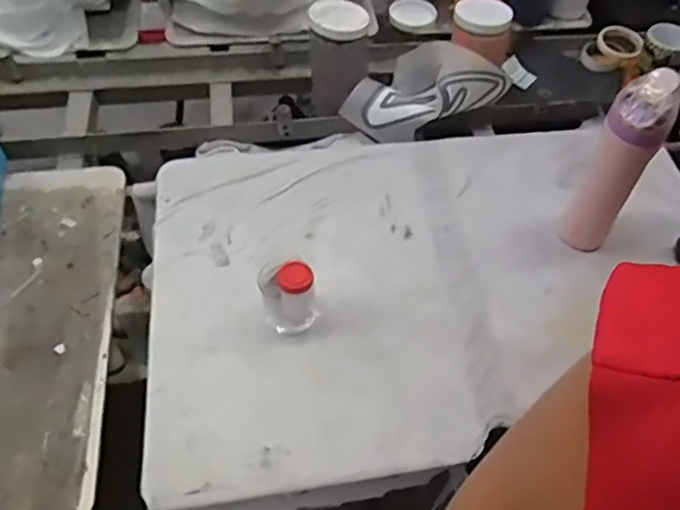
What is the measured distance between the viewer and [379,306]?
0.85 meters

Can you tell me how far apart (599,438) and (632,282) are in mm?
56

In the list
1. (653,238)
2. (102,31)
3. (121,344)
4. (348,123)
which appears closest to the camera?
(653,238)

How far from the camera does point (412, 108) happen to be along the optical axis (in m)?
1.02

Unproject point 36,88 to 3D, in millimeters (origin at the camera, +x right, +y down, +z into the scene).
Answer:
(-528, -288, 1169)

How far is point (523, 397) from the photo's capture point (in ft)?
2.42

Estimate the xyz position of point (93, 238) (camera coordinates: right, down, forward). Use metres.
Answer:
(-0.352, -0.020, 0.926)

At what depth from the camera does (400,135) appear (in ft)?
3.40

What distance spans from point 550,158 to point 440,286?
34.0cm

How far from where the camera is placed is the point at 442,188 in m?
0.96

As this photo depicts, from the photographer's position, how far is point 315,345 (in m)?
0.81

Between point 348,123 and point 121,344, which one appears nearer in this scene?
point 348,123

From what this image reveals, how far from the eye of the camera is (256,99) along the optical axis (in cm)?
120.7

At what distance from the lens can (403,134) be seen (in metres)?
1.03

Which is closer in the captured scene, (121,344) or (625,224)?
(625,224)

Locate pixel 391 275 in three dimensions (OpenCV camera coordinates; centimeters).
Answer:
(7.6, 3.1, 87.2)

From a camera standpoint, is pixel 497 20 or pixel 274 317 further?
pixel 497 20

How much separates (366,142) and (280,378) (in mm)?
466

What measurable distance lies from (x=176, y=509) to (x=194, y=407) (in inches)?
4.74

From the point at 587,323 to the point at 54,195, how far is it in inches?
31.51

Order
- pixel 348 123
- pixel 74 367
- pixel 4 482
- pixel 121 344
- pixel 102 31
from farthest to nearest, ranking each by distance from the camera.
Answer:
pixel 121 344 → pixel 102 31 → pixel 348 123 → pixel 74 367 → pixel 4 482

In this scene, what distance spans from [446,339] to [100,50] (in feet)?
2.82

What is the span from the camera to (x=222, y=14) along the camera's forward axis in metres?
1.21
